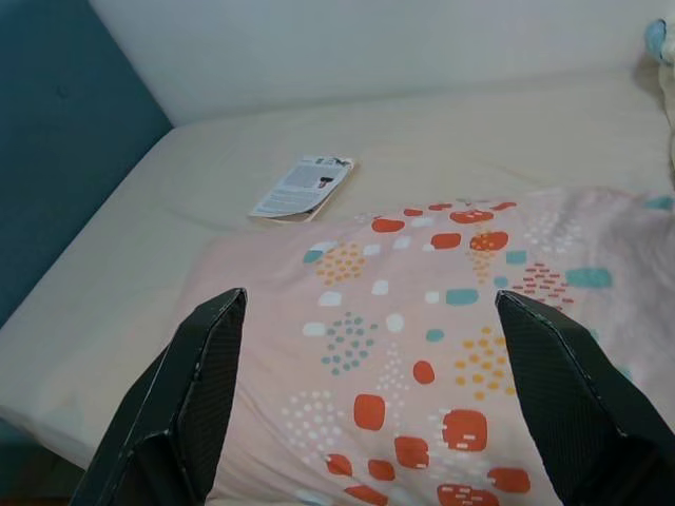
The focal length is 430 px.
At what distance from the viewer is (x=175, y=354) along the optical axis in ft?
0.264

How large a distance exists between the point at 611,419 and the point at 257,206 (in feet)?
2.682

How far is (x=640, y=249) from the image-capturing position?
419 millimetres

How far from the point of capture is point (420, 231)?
0.483 metres

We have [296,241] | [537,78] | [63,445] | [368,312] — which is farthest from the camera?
[537,78]

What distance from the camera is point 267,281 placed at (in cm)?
50.8

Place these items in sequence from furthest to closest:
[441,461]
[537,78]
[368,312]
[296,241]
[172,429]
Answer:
[537,78], [296,241], [368,312], [441,461], [172,429]

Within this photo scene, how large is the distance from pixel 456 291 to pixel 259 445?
238mm

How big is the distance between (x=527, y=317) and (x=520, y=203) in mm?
423

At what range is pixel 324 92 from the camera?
3.345 feet

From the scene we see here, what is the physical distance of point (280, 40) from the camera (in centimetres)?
96.0

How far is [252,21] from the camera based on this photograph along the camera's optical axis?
94.6cm

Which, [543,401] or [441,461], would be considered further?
[441,461]

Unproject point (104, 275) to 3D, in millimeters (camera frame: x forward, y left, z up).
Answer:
(884, 484, -57)

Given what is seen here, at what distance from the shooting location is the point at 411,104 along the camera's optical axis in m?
0.927

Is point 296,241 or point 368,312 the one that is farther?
point 296,241

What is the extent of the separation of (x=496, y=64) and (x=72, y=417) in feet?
3.224

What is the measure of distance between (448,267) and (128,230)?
0.794 m

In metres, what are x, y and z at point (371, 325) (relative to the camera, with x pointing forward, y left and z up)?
(0.419, -0.031, -0.075)

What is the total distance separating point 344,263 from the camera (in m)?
0.484

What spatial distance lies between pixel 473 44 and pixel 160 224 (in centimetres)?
74.0

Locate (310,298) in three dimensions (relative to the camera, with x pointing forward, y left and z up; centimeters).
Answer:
(46.5, 3.1, -5.5)

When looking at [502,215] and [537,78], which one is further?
[537,78]
